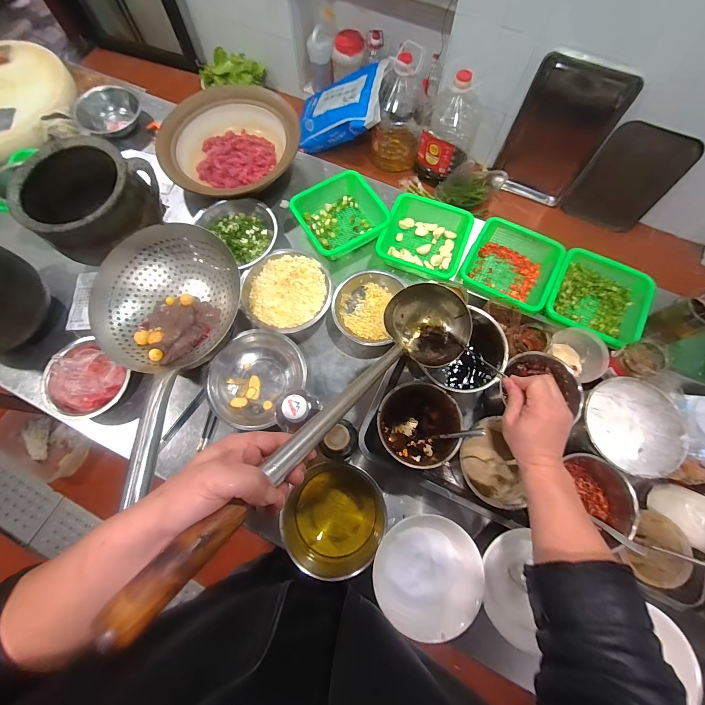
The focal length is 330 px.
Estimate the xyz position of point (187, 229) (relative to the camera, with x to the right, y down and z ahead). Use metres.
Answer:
(-0.321, -0.239, 0.643)

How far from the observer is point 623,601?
0.31m

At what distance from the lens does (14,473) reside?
4.609 ft

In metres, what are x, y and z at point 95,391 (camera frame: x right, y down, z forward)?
(-0.476, 0.073, 0.615)

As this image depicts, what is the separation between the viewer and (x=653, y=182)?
5.425ft

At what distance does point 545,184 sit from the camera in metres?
1.85

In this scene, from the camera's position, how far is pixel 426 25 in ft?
5.21

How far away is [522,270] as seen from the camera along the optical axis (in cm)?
73.2

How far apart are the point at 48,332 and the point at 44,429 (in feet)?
3.32

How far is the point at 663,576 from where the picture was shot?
516 millimetres

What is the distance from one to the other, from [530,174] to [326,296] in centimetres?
178.8

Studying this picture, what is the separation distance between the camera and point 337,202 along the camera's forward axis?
2.621ft

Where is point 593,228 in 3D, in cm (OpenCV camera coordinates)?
(141.5, -72.8, 194.5)

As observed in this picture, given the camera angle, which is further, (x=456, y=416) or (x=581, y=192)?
(x=581, y=192)

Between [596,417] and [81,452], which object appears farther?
[81,452]

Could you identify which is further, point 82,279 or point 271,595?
point 82,279

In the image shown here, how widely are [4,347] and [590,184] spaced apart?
240.5cm

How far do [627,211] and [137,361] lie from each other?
2.37m

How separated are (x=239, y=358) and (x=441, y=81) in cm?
184.9

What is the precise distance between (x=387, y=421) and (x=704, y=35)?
6.303 ft

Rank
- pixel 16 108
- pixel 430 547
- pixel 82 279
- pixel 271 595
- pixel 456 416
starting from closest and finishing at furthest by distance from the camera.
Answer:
pixel 271 595 < pixel 430 547 < pixel 456 416 < pixel 82 279 < pixel 16 108

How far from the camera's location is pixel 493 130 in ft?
5.74

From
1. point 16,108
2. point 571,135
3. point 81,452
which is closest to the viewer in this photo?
point 16,108
